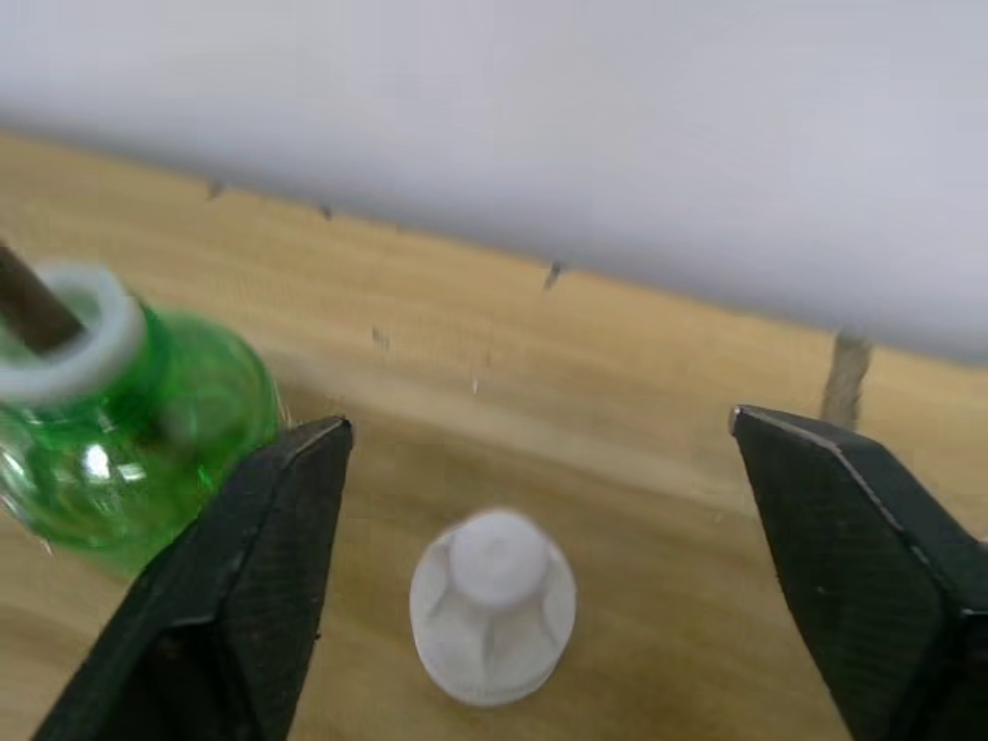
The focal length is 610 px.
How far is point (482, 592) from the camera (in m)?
0.086
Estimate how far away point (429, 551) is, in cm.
10.0
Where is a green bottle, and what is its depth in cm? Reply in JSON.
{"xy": [125, 425], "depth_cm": 8.3}
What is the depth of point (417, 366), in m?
0.135
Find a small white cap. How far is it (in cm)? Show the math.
Position in the image: (81, 369)
Edges: (47, 405), (106, 269)
Size in pixels = √((106 - 47)² + (405 - 269)²) = 148 px
Physical size ≈ 1.9 cm
Depth = focal length · physical size / size in pixels = 610 · 1.9 / 148 = 7.8 cm
